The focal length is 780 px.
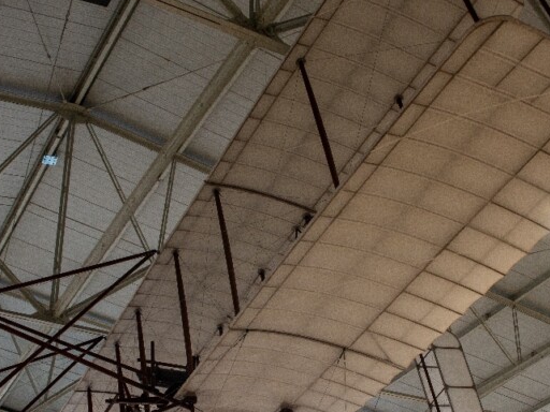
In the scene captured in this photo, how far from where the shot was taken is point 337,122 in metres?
8.35

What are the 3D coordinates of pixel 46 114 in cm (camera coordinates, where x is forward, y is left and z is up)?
(1635, 460, 181)

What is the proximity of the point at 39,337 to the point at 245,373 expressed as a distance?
2.64 meters

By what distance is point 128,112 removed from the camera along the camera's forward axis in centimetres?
1650

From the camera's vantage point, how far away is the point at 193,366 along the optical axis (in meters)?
9.69

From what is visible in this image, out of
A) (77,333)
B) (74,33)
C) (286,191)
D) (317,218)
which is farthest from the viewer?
(77,333)

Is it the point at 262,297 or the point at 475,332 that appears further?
the point at 475,332

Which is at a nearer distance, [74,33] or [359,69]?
[359,69]

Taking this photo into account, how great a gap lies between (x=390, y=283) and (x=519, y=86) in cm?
284

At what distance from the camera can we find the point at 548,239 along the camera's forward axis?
63.8 ft

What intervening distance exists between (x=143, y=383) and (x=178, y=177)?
877 centimetres

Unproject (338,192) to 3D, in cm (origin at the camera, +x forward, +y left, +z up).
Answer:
(725, -59, 11)

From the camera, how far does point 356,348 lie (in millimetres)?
9473

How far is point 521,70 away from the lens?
6396 millimetres

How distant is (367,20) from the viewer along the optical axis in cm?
742

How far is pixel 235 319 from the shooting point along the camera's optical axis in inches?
329

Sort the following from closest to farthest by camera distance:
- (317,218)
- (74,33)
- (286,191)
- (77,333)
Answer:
(317,218)
(286,191)
(74,33)
(77,333)

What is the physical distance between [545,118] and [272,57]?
339 inches

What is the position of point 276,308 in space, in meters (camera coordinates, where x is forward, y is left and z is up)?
(8.58, -0.02, -1.14)

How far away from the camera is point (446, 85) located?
6.38 meters

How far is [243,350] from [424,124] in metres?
3.80

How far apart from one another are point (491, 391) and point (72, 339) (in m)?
13.0

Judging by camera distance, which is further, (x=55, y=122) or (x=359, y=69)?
(x=55, y=122)
